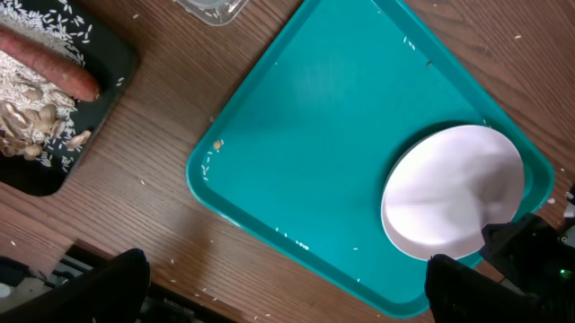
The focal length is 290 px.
* **viewer distance to the tray seen at <356, 85> (millimeters):** 325
* **the carrot left-right relation to gripper:** left
* **camera depth of the carrot (millimeters):** 258
* **the tray seen at <356, 85> vertical alignment error from the gripper axis, hand camera (millimeters):** 6 up
* **the tray seen at <356, 85> L/R of the gripper:** right
* **Image up/down needed from the tool axis for the carrot:** up
